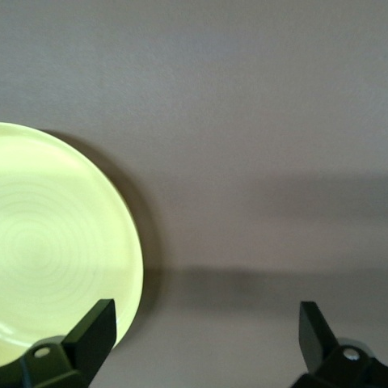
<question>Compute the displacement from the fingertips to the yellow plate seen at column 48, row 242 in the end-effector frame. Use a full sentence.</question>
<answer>In gripper coordinates, the offset from the fingertips to the yellow plate seen at column 48, row 242 is 12.2 cm left, 1.8 cm up and 6.6 cm forward.</answer>
